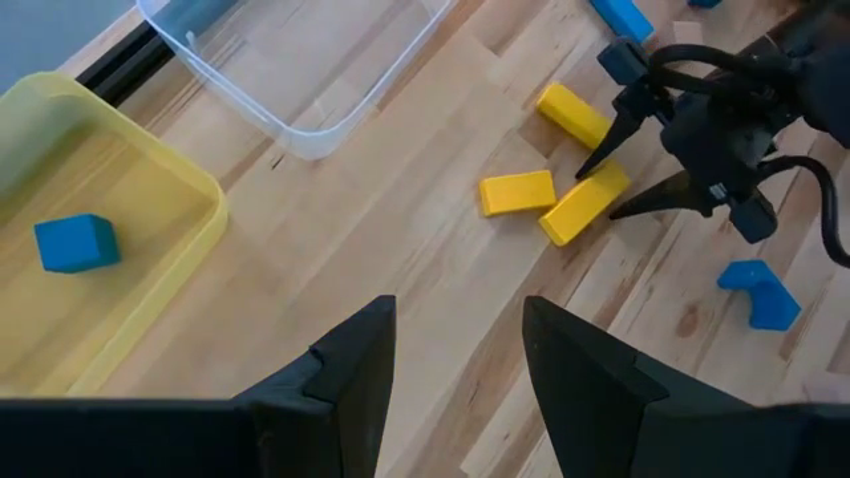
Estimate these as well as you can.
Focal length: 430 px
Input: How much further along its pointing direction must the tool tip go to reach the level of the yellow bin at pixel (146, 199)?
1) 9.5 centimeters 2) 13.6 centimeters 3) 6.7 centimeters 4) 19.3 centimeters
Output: 4)
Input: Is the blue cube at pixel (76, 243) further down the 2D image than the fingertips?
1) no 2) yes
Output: 1)
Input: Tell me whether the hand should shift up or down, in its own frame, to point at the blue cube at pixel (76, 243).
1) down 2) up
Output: 1)
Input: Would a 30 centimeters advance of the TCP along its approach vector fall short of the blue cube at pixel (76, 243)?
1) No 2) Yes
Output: 1)
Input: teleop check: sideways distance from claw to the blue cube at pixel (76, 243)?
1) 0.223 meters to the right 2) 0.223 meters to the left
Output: 2)
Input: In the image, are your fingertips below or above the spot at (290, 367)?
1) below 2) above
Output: 2)
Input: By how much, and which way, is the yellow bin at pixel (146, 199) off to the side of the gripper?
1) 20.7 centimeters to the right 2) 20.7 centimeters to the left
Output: 2)
